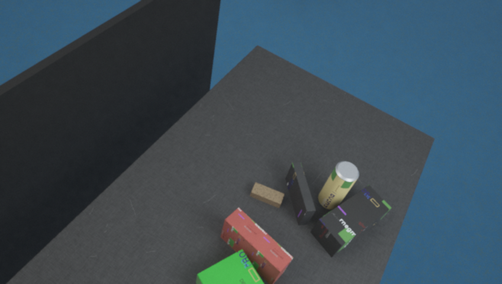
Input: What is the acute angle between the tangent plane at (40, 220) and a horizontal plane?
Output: 90°.
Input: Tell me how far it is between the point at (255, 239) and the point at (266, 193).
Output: 16.2 centimetres.
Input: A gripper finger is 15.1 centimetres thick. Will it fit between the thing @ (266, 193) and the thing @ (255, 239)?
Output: No.
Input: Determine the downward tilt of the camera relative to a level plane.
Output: 51°.
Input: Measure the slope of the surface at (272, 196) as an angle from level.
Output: 0°.
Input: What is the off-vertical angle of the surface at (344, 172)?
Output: 89°.
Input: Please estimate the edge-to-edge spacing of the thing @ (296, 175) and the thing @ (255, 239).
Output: 10.9 centimetres.
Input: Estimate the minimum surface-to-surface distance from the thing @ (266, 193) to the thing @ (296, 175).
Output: 1.9 centimetres.
